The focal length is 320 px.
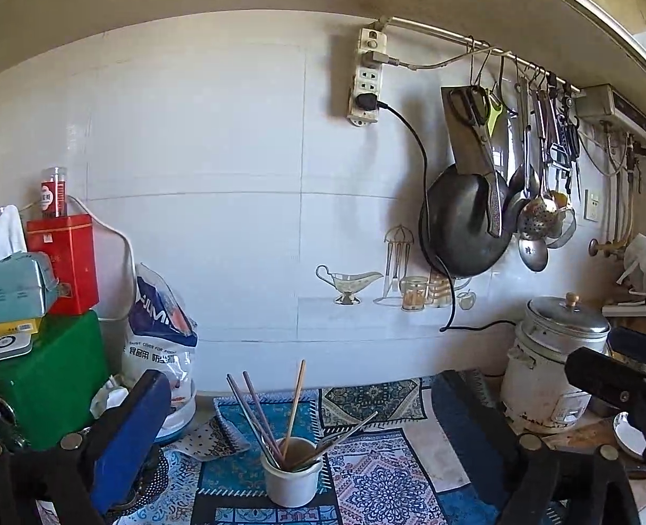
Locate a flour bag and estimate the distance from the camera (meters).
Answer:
(159, 333), 0.498 meters

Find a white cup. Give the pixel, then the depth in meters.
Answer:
[290,486], 0.390 meters

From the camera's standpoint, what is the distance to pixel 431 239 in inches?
23.17

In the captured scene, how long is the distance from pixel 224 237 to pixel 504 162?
24.82 inches

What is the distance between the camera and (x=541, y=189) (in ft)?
1.865

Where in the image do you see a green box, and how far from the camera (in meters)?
(48, 380), 0.342 meters

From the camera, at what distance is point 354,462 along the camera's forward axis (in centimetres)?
52.4

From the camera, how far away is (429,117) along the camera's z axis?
59.7cm

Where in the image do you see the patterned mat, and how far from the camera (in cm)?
(385,491), 45.0 cm

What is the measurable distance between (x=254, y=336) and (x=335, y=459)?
0.297 m

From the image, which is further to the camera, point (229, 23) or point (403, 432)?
point (403, 432)

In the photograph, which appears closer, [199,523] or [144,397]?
[144,397]

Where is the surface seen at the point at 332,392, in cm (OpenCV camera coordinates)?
(2.4, 28.4, 67.4)

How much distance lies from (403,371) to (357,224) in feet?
1.176

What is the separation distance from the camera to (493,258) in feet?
2.031

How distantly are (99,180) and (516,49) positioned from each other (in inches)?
36.47

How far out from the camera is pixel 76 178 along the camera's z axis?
51.2 centimetres

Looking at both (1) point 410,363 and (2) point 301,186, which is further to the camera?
(1) point 410,363

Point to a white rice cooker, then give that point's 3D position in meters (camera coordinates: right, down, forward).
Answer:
(548, 359), at (0.476, 0.192, 0.534)

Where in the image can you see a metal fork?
(330,444)

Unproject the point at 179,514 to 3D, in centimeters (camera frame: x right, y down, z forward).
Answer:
(-22.0, 39.3, 35.6)

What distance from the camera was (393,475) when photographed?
48.9 cm

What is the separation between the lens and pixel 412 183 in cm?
62.3
